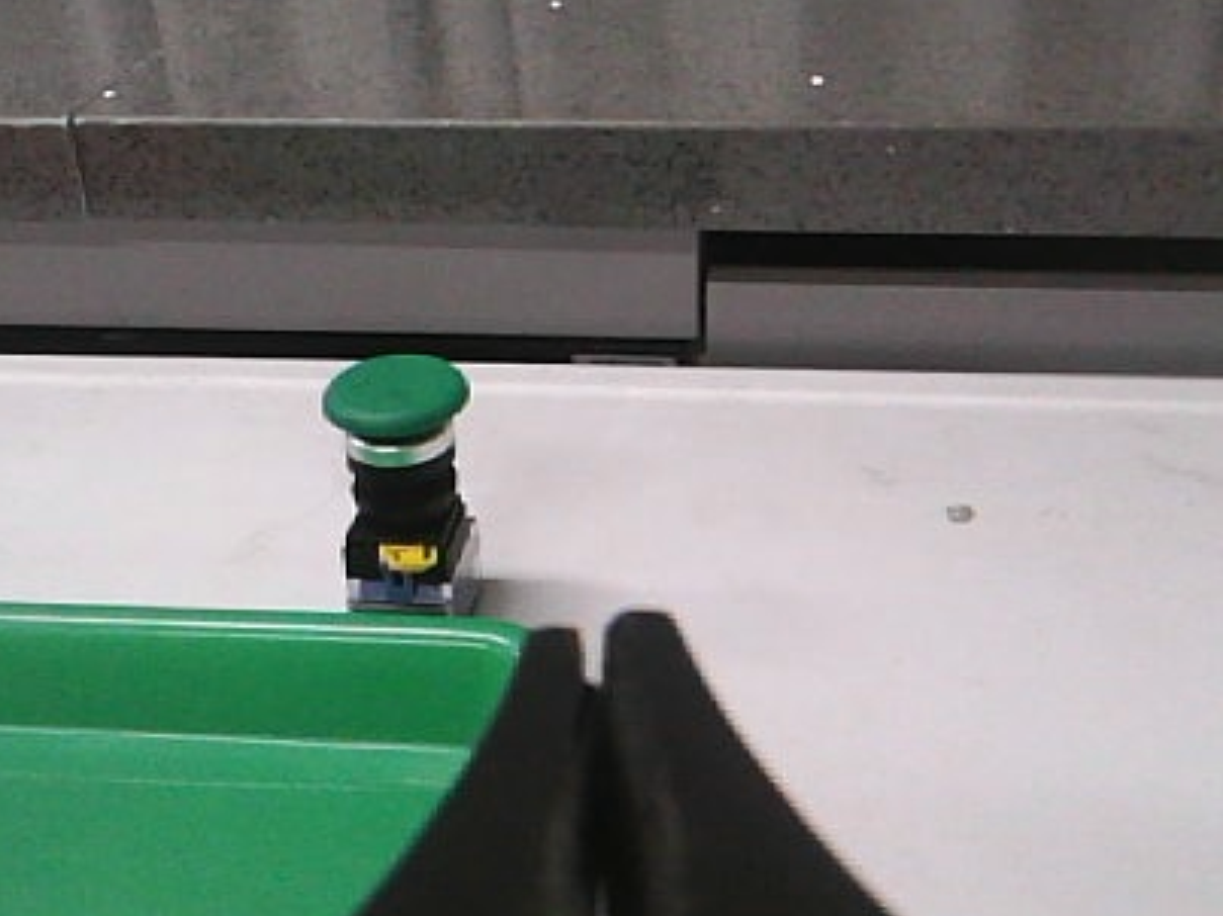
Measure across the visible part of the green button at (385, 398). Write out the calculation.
Physical size ≈ 3.6 cm
Opposite edges: (326, 398), (465, 398)
Apparent size = 465 − 326 = 139 px
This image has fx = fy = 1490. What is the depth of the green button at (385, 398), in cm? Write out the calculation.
Depth = focal length × physical size / apparent size = 1490 × 3.6 / 139 = 38.6 cm
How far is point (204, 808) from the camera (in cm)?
36.2
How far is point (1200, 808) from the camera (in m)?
0.35
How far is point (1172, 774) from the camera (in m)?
0.36
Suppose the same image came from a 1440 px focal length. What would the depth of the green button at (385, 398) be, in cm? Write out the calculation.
Depth = focal length × physical size / apparent size = 1440 × 3.6 / 139 = 37.3 cm
